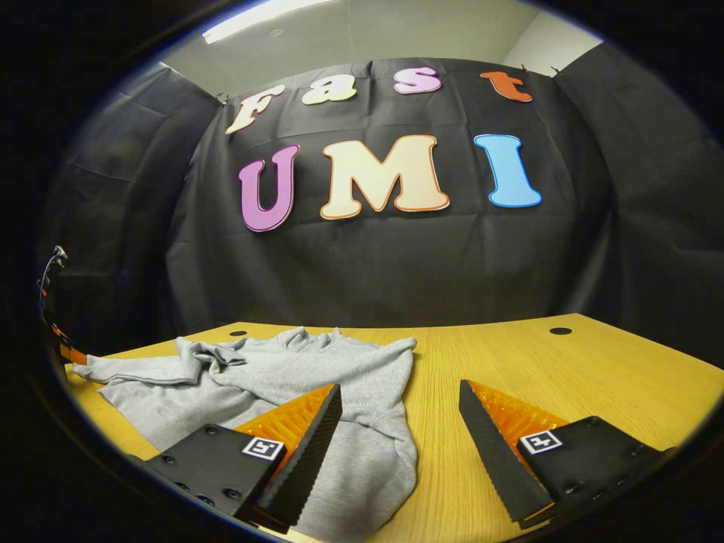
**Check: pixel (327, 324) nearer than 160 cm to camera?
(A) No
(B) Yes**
B

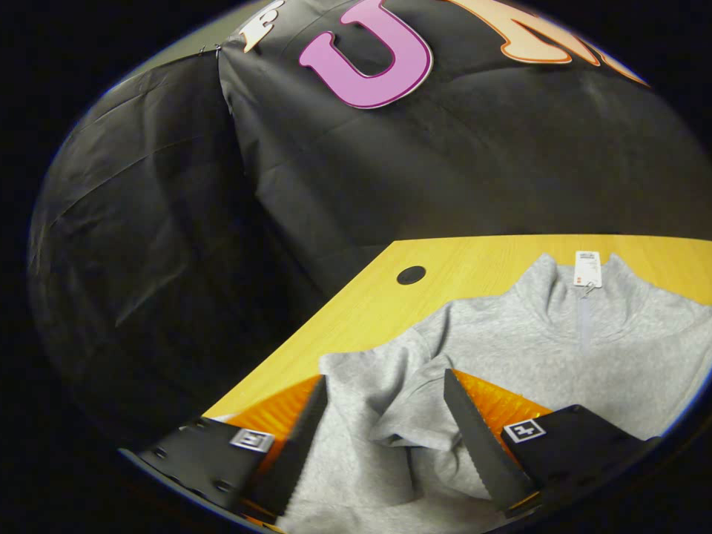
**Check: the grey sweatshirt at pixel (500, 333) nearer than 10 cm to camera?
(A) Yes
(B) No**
B

